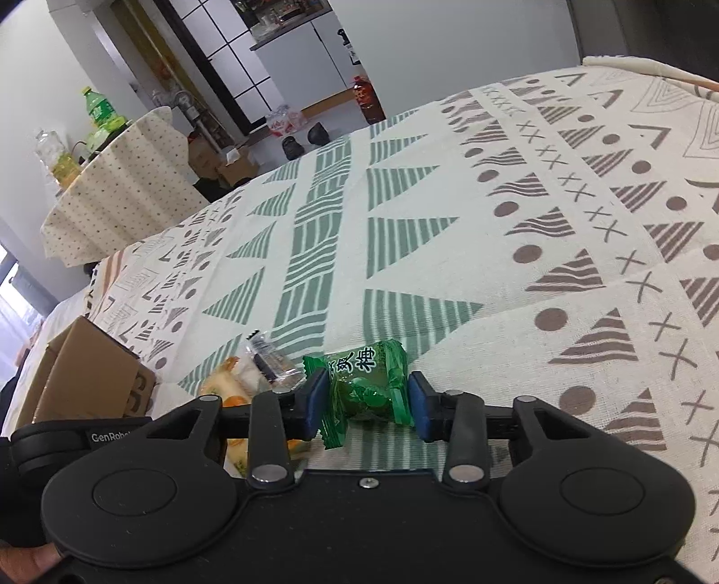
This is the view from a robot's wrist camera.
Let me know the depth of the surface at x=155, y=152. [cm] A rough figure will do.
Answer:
71
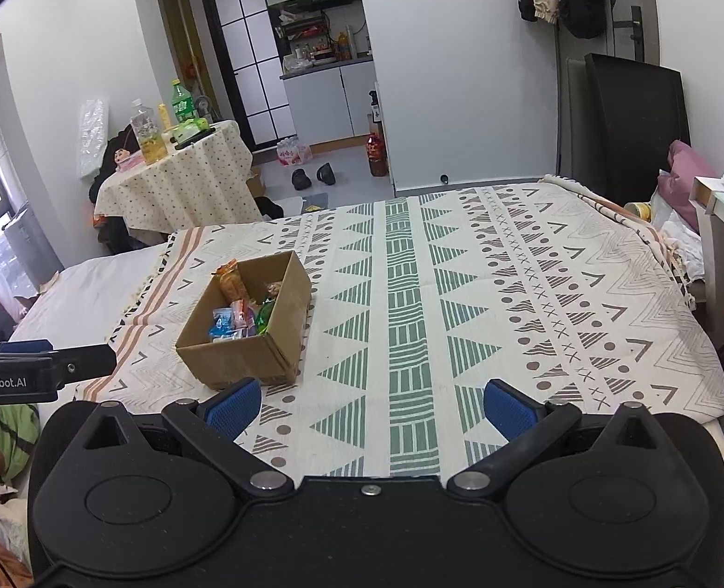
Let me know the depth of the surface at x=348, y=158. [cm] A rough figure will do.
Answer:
255
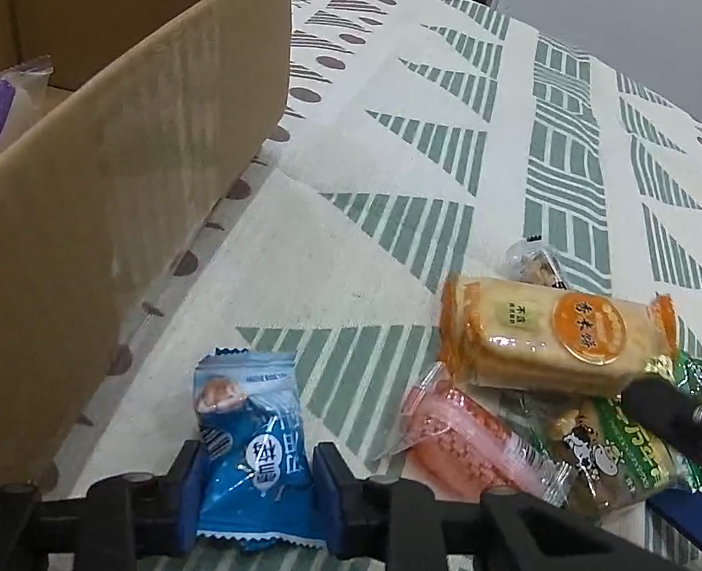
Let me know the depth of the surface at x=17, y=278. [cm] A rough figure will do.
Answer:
9
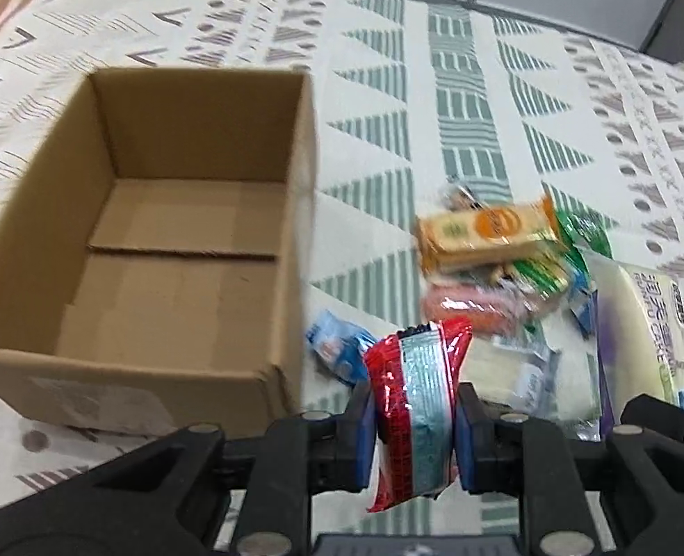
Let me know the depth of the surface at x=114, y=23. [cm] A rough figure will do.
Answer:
50
